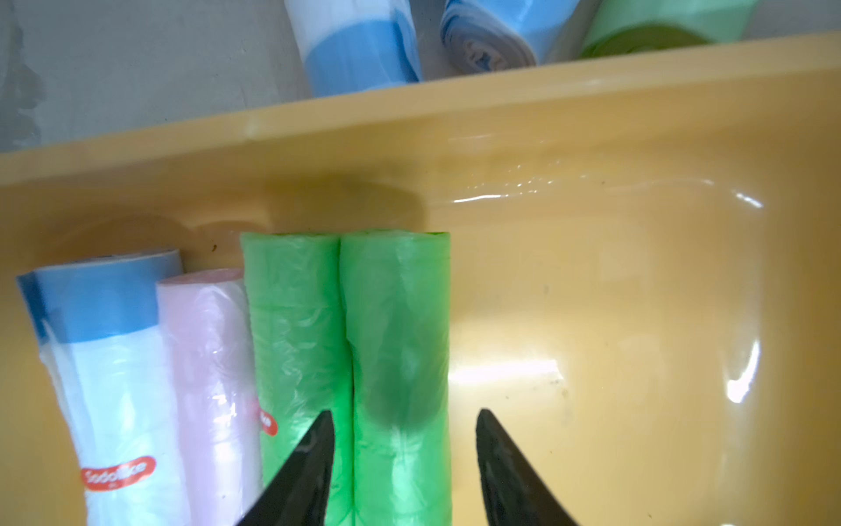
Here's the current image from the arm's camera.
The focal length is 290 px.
How far ahead of the fingertips is the pale pink roll at (205, 364), measured along the gripper's pointing direction?
[A] 54 millimeters
[B] 26 millimeters
[C] 109 millimeters
=> B
Is the pale pink roll at (205, 364) to the gripper's left or to its right?
[A] left
[B] right
=> A
